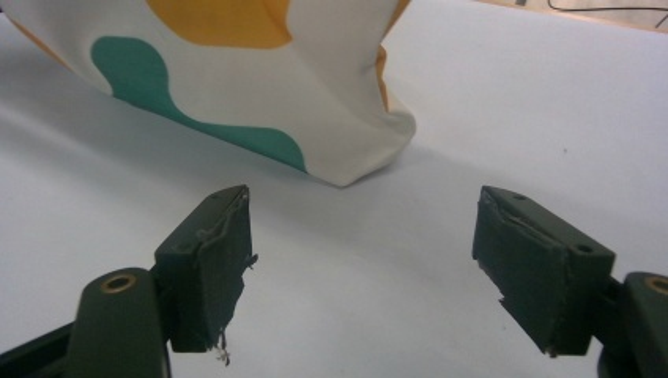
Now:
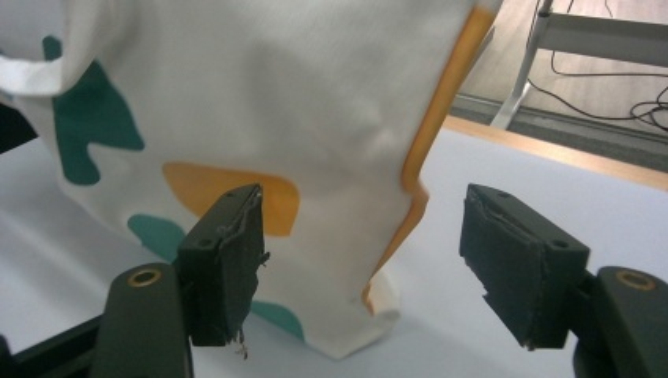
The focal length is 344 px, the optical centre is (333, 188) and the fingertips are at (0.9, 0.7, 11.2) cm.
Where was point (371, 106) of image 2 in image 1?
out of view
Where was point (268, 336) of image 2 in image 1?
[262, 171]
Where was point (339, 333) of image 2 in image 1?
[344, 157]
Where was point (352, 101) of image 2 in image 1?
out of view
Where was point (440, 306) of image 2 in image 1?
[455, 138]
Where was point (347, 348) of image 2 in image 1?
[353, 174]
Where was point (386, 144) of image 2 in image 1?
out of view
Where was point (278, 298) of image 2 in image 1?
[272, 123]
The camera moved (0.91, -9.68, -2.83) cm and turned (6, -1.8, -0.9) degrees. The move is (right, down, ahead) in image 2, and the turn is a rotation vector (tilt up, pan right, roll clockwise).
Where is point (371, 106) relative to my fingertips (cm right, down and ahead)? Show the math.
In image 1: out of view, so can't triangulate
Depth: about 12.2 cm
Right of the camera = (x - centre x) * depth / focal length = (371 - 333) * 12.2 / 344 = 1.3 cm
Down from the camera = (y - centre y) * depth / focal length = (106 - 188) * 12.2 / 344 = -2.9 cm
Offset = (right, down, depth) - fingertips = (1.3, -2.9, 12.2) - (0.9, 0.7, 11.2) = (0.4, -3.6, 1.0) cm
Is that point where the fingertips would close? no
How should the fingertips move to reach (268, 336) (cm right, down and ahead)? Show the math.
In image 1: (262, 171)
Lens distortion: small
With the camera's turn undone = (262, 171) rotated by (-6, 1.8, 0.9) degrees = (273, 206)
Disparity in y = 206 - 336 = -130 px
Pixels from centre = 206 - 188 = 18 px
Depth = (focal length * move down - pixels from centre * move ahead) / disparity = (344 * (-9.68) - 18 * (-2.83)) / (-130) = (-3329.92 - (-50.94)) / (-130) = -3278.98 / (-130) = 25.2 cm
Right of the camera = (x - centre x) * depth / focal length = (268 - 333) * 25.2 / 344 = -4.8 cm
Down from the camera = (y - centre y) * depth / focal length = (336 - 188) * 25.2 / 344 = 10.8 cm
Offset = (right, down, depth) - fingertips = (-4.8, 10.8, 25.2) - (0.9, 0.7, 11.2) = (-5.7, 10.1, 14.0) cm
Is that point where the fingertips would close? no
